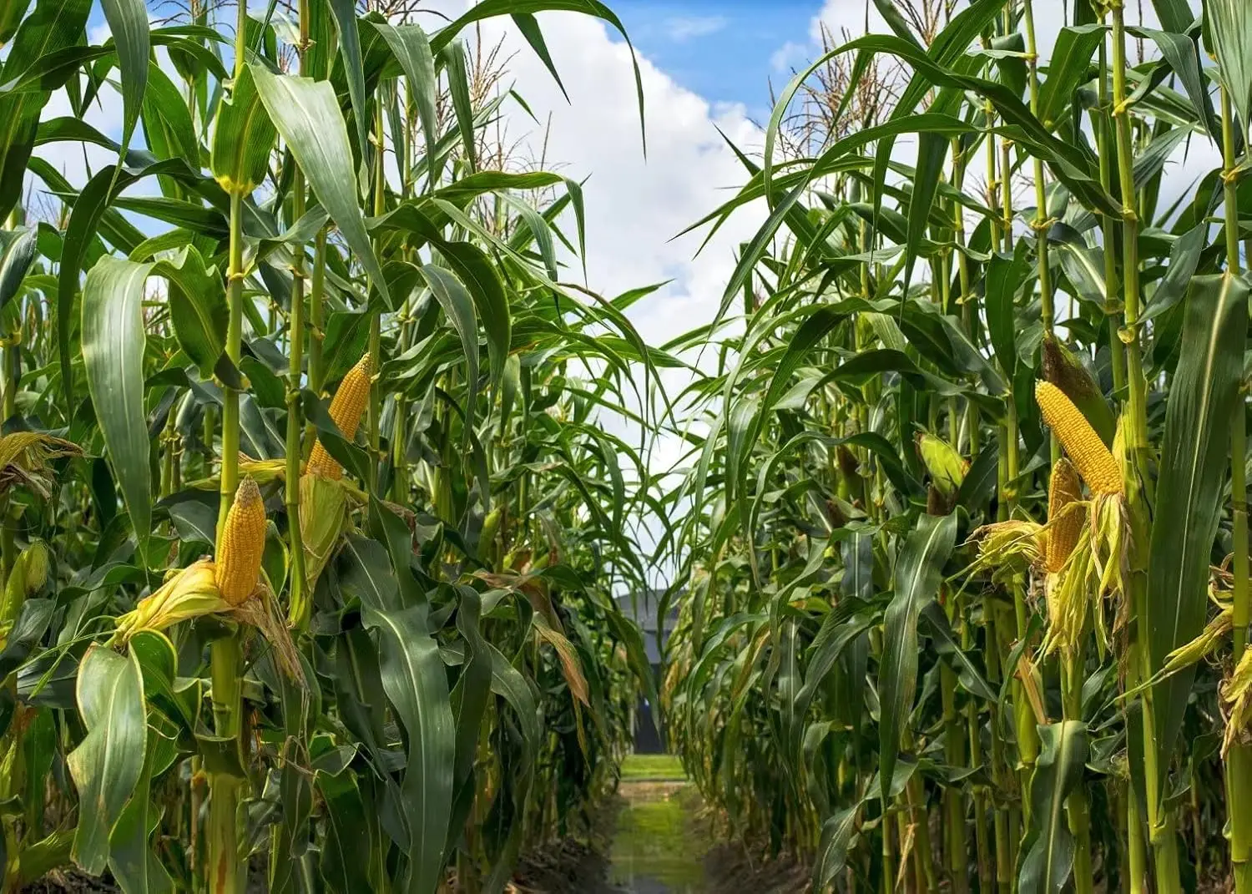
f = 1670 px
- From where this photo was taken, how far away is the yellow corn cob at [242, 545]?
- 2.00 m
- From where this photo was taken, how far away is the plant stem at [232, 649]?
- 2.14 m
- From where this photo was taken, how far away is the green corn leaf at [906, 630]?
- 2.39 m
